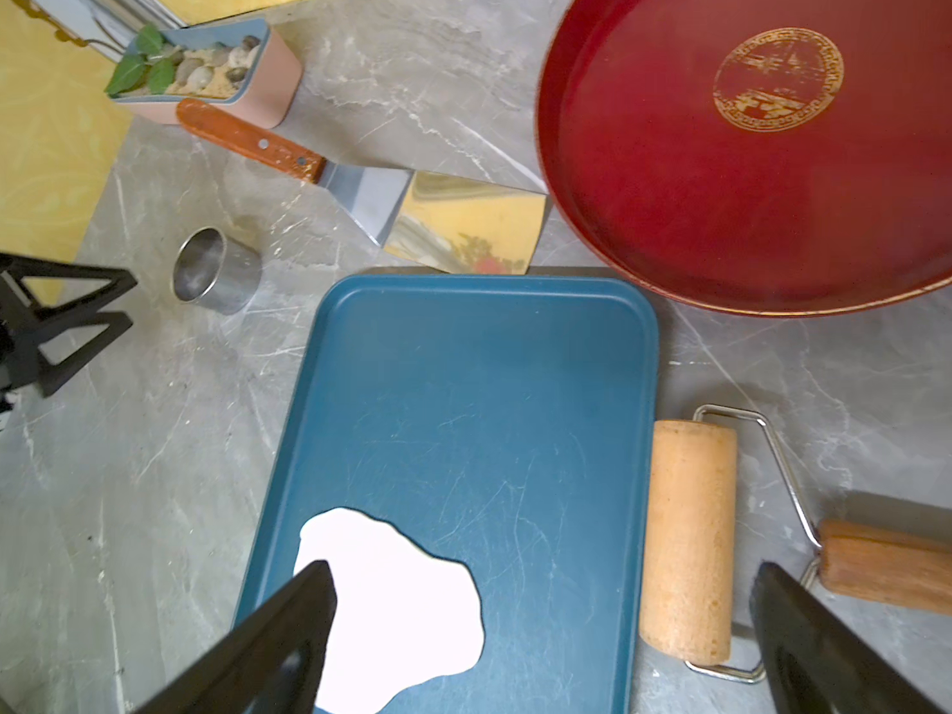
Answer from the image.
In the wrist camera, up or down from the end effector centerline, how far is the roller located at (682, 590) (centimeters)? Use a full sentence.
In the end effector's frame, the roller located at (682, 590)'s up/down displacement from the approach line is 9.0 cm down.
Break down the path from the hand to the scraper located at (455, 224) into its three gripper-frame parts. In centimeters, please. Use a full sentence.
In gripper coordinates, the offset from the fingertips to the scraper located at (455, 224) is 6.4 cm to the left, 1.0 cm up and 27.7 cm forward.
How should I move, left or right, to get my gripper in line with the roller located at (682, 590)? Use a full sentence.
To reach the roller located at (682, 590), the hand has to go right.
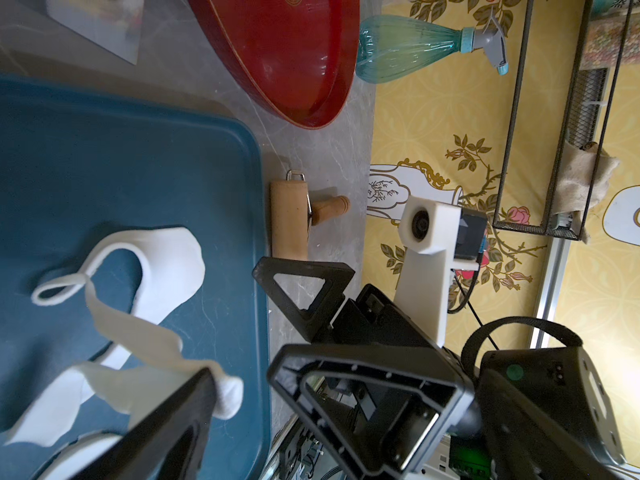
In the wrist camera, up or down from the end effector centerline, how far is the blue board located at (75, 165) (centimeters)? Use a full sentence.
In the end effector's frame, the blue board's up/down displacement from the approach line is 5.4 cm up.
How should I move, left or right, to get my gripper in line with the blue board? Use a full sentence.
To reach the blue board, the hand has to go left.
